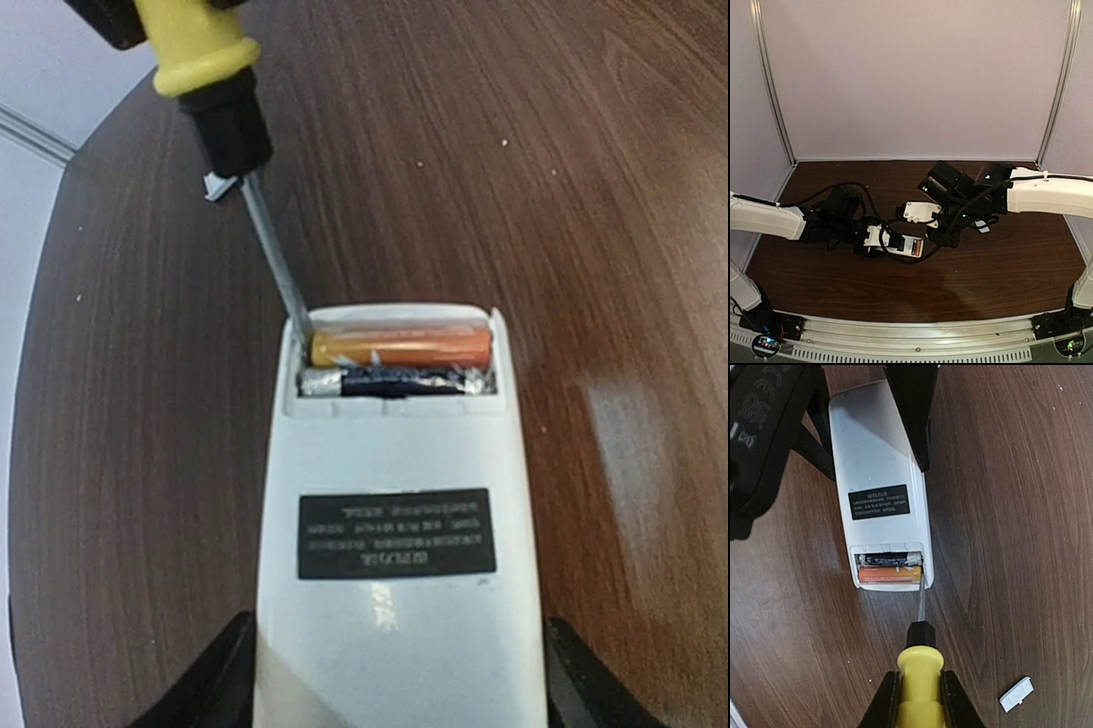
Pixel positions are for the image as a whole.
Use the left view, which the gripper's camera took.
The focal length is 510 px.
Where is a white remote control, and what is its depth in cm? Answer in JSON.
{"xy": [393, 516], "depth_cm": 9.3}
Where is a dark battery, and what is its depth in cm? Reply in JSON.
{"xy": [395, 384], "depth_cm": 11.3}
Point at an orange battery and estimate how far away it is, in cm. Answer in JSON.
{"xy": [400, 340], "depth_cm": 11.9}
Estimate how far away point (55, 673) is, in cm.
30.2
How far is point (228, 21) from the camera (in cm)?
6.3
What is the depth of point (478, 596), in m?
0.08
